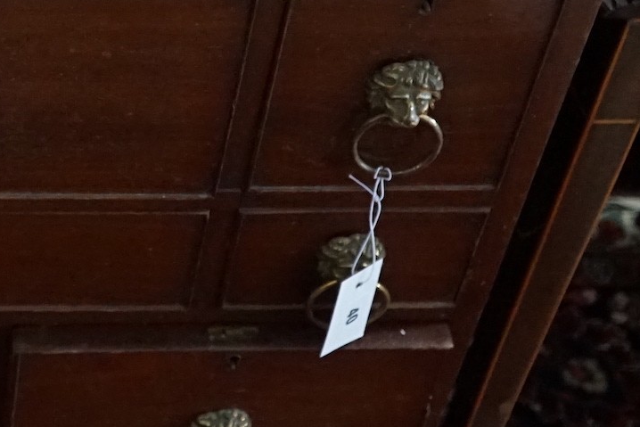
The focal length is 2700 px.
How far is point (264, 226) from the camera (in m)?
1.411
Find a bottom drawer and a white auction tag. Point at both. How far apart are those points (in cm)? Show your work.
Bottom drawer: at (179, 380), depth ≈ 148.0 cm
White auction tag: at (353, 307), depth ≈ 141.8 cm
Offset across the image ≈ 9.8 cm
Depth offset = 148.0 − 141.8 = 6.2 cm
Straight-line distance = √(offset across the image² + depth offset²) = √(9.8² + 6.2²) = 11.6 cm
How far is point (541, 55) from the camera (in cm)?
133.8
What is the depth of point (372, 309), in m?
1.451
